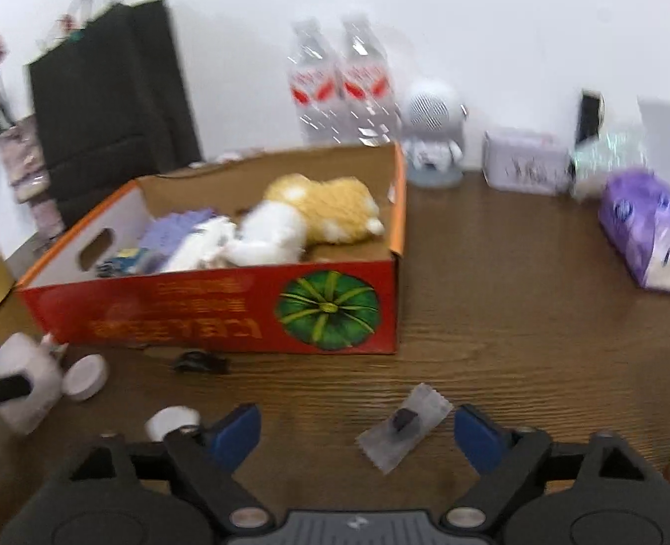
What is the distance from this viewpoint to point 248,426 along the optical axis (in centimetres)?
11.5

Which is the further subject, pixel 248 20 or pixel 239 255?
pixel 248 20

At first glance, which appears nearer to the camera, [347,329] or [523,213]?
[347,329]

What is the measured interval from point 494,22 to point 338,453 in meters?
0.51

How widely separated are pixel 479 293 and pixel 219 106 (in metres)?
0.46

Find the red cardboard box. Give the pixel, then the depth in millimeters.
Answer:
(220, 312), 215 millimeters

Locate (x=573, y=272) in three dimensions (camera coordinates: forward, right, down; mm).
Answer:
(266, 200, -5)

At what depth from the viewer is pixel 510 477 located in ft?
0.20

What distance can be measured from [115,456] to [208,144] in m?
0.55

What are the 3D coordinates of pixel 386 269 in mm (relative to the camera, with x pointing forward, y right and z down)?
(181, 25, -2)

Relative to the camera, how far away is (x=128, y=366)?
0.24m

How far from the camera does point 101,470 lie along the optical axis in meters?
0.07

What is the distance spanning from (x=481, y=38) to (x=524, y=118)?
127 mm

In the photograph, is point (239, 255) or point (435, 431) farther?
point (239, 255)

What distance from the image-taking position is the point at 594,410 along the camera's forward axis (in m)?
0.16

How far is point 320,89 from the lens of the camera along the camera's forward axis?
41.5 cm

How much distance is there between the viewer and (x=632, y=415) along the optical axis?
15.1 centimetres

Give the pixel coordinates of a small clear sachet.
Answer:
[403, 426]

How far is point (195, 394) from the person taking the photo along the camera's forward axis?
214mm
